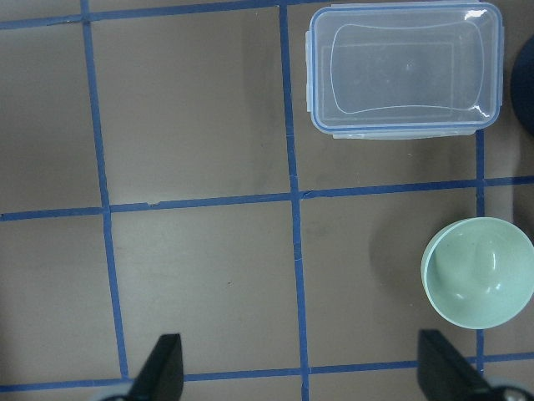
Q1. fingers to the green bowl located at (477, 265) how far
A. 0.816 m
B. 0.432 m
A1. B

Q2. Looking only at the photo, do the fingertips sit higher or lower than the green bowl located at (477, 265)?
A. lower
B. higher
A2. A

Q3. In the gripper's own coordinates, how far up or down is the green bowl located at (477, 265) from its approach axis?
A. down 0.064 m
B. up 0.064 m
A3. A

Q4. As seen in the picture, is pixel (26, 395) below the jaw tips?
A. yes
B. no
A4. A

